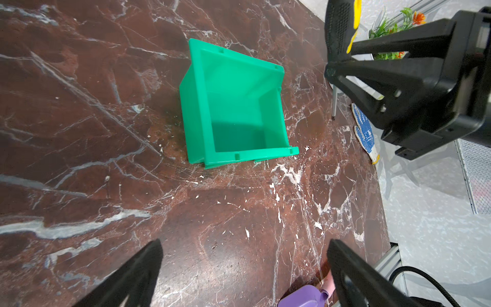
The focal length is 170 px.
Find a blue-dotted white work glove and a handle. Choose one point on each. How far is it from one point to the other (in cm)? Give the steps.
Blue-dotted white work glove: pixel (364, 133), depth ≈ 58.6 cm
Handle: pixel (343, 13), depth ≈ 12.5 cm
Offset in the image plane ≈ 33.7 cm
Depth offset = 58.6 − 12.5 = 46.1 cm
Total distance = √(offset in the image plane² + depth offset²) = √(33.7² + 46.1²) = 57.1 cm
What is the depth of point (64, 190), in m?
0.16
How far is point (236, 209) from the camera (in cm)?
25.8
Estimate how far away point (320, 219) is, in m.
0.38
